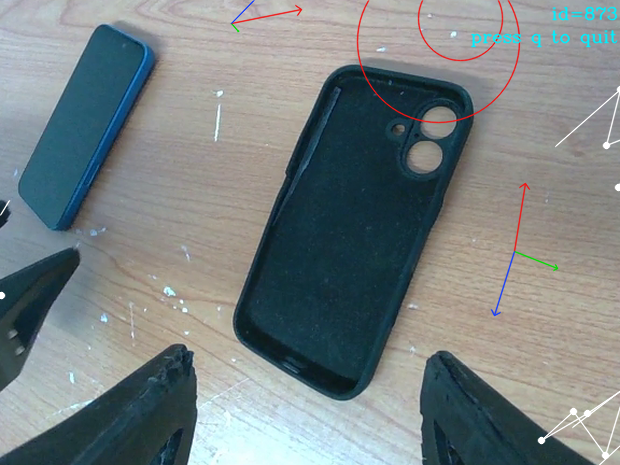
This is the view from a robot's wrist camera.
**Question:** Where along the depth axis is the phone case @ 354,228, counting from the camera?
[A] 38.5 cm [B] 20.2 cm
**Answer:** [B]

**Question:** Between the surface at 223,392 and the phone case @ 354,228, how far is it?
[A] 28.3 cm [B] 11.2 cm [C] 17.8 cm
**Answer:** [B]

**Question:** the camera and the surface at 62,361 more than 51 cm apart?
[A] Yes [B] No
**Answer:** [B]

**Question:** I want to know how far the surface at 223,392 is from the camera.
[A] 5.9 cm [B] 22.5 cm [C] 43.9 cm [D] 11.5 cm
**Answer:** [B]

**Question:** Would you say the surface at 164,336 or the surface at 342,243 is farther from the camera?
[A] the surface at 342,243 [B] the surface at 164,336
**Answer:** [B]

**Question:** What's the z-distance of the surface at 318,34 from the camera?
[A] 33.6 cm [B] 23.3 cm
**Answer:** [B]

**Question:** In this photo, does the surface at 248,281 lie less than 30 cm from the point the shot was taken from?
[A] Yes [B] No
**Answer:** [A]

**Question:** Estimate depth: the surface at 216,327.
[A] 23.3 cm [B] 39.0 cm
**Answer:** [A]

